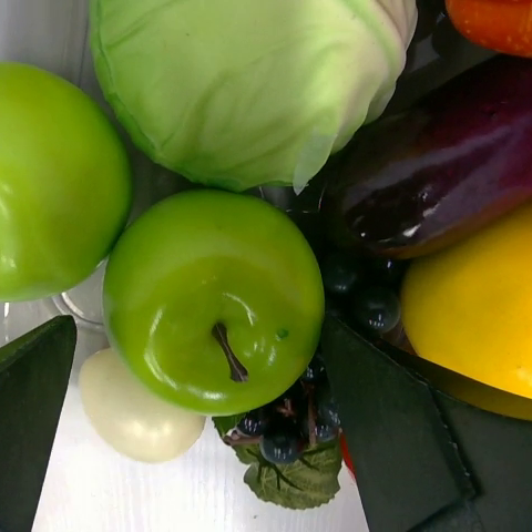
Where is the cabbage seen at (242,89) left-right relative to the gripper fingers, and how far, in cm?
1.2 cm to the right

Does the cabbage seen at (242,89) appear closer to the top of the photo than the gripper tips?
yes

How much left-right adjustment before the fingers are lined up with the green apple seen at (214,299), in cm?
0.5 cm to the right

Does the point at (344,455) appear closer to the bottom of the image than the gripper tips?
yes

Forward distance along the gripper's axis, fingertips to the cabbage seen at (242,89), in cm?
2.3 cm

